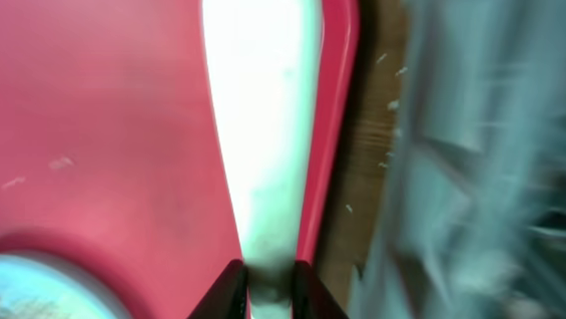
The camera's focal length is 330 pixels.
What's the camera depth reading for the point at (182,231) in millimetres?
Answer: It's about 223 mm away.
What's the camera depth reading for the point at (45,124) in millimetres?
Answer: It's about 208 mm away.
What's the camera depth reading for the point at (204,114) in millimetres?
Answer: It's about 191 mm away.
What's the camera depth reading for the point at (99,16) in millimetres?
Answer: It's about 178 mm away.
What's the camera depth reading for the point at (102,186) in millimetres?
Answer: It's about 219 mm away.
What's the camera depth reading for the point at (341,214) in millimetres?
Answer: It's about 202 mm away.
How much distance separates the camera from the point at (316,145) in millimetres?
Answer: Estimated at 187 mm.
